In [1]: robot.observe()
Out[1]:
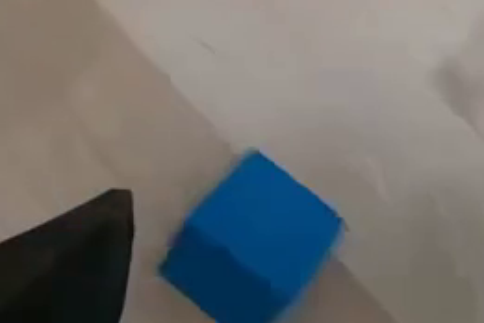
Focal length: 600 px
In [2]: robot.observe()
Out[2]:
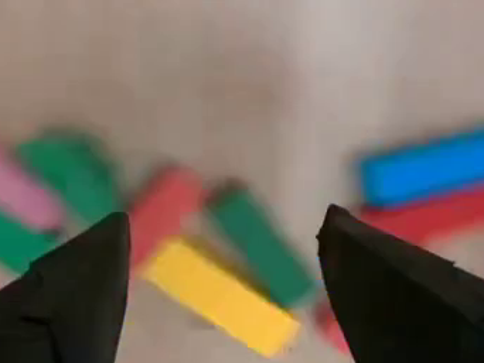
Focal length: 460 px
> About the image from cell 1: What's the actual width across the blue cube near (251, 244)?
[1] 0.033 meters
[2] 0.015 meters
[1]
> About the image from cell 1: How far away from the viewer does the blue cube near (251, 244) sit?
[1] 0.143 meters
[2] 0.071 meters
[1]
